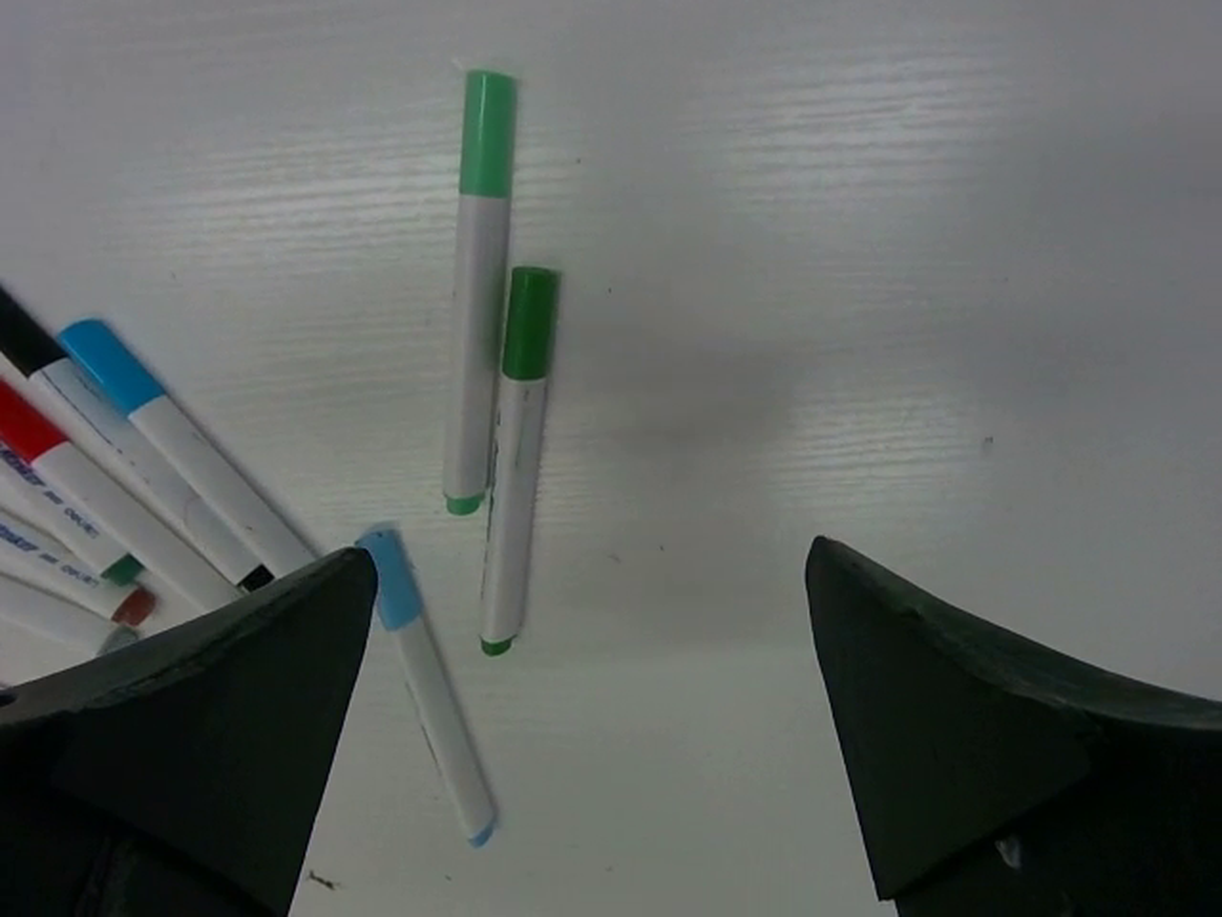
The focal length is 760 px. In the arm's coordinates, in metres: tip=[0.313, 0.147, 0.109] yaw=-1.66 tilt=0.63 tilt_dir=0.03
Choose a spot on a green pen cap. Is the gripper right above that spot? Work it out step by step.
Green pen cap: at (531, 285)
Where the gripper would land: (623, 460)
Offset right in the image ≈ -0.024 m
Offset up in the image ≈ 0.052 m
Image right, in the arm's axes = (cos(yaw), sin(yaw)) = (cos(-1.66), sin(-1.66)) = (-0.089, -0.996)
Image up, in the arm's axes = (-sin(yaw), cos(yaw)) = (0.996, -0.089)
Move = offset right × image right + offset up × image up = -0.024 × (-0.089, -0.996) + 0.052 × (0.996, -0.089) = (0.054, 0.019) m
Target = tip + move = (0.313, 0.147) + (0.054, 0.019) = (0.367, 0.166) m
Length of the move = √(0.054² + 0.019²) = 0.057 m
Lined up (within 0.02 m)? 0.057 ≥ 0.02, so no
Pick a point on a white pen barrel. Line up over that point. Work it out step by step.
White pen barrel: at (417, 654)
Where the gripper would land: (623, 460)
Offset right in the image ≈ -0.070 m
Offset up in the image ≈ -0.067 m
Image right, in the arm's axes = (cos(yaw), sin(yaw)) = (cos(-1.66), sin(-1.66)) = (-0.089, -0.996)
Image up, in the arm's axes = (-sin(yaw), cos(yaw)) = (0.996, -0.089)
Move = offset right × image right + offset up × image up = -0.070 × (-0.089, -0.996) + (-0.067) × (0.996, -0.089) = (-0.061, 0.076) m
Target = tip + move = (0.313, 0.147) + (-0.061, 0.076) = (0.252, 0.223) m
Length of the move = √((-0.061)² + 0.076²) = 0.097 m
Already lined up (within 0.02 m)? 0.097 ≥ 0.02, so no
